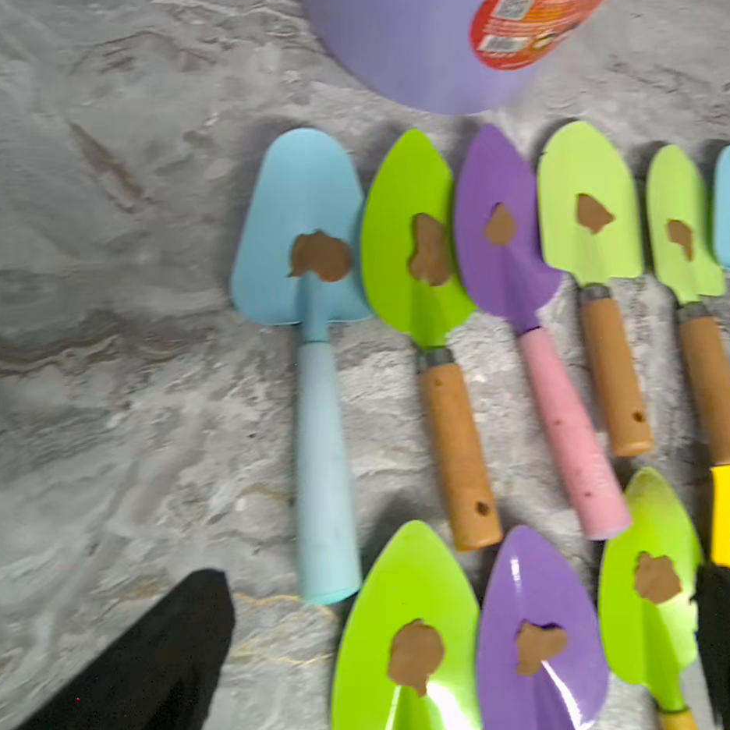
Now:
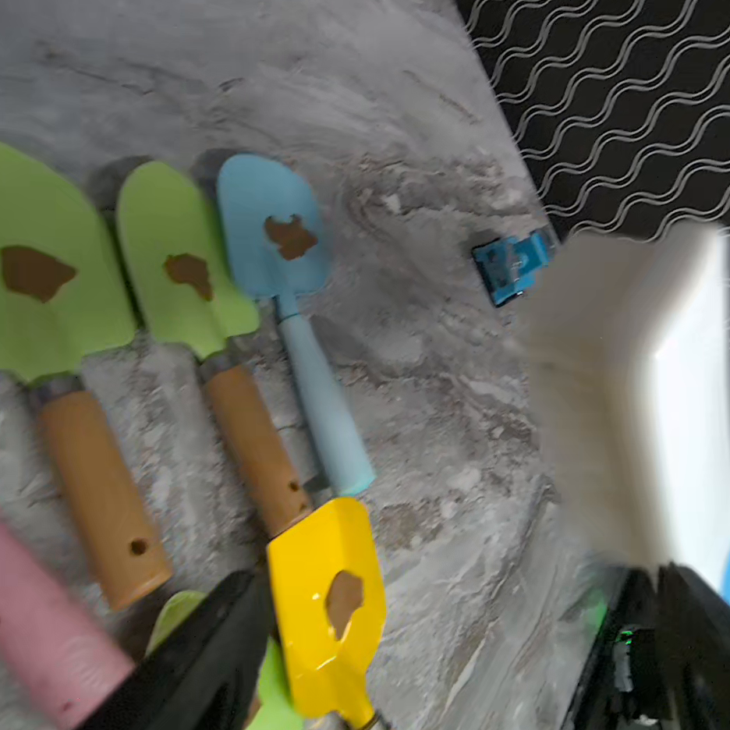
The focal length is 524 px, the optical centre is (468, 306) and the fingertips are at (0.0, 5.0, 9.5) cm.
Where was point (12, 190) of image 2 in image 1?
[589, 157]
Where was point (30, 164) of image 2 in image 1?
[601, 141]
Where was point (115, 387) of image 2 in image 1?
[623, 305]
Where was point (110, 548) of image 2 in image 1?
[619, 411]
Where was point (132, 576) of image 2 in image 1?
[632, 435]
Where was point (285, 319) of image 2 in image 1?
out of view
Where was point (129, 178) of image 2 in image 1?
[655, 156]
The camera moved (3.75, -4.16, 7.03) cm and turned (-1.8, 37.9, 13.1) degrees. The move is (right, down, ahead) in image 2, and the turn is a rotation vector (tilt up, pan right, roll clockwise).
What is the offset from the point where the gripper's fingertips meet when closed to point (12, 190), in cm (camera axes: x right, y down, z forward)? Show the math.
Same point in image 1: (589, 157)
Lens distortion: small
Without the rotation = (589, 157) rotated by (1.8, -37.9, -13.1) degrees = (181, 141)
Disparity in x = 181 - 12 = 169 px
Pixels from centre = 181 - 468 = -287 px
Depth = (focal length * move right - pixels from centre * move ahead) / disparity = (524 * 3.75 - (-287) * 7.03) / 169 = (1965 - (-2017.61)) / 169 = 3982.61 / 169 = 23.6 cm
Right of the camera ≈ -20.6 cm
Down from the camera ≈ -4.9 cm
Offset = (right, down, depth) - fingertips = (-20.6, -4.9, 23.6) - (0.0, 5.0, 9.5) = (-20.6, -9.9, 14.1) cm
Between the fingers? no
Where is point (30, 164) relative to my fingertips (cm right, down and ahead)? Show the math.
Same point in image 1: (601, 141)
Lens distortion: small
Without the rotation = (601, 141) rotated by (1.8, -37.9, -13.1) degrees = (191, 122)
Disparity in x = 191 - 30 = 161 px
Pixels from centre = 191 - 468 = -277 px
Depth = (focal length * move right - pixels from centre * move ahead) / disparity = (524 * 3.75 - (-277) * 7.03) / 161 = (1965 - (-1947.31)) / 161 = 3912.31 / 161 = 24.3 cm
Right of the camera ≈ -20.3 cm
Down from the camera ≈ -6.1 cm
Offset = (right, down, depth) - fingertips = (-20.3, -6.1, 24.3) - (0.0, 5.0, 9.5) = (-20.3, -11.1, 14.8) cm
Between the fingers? no
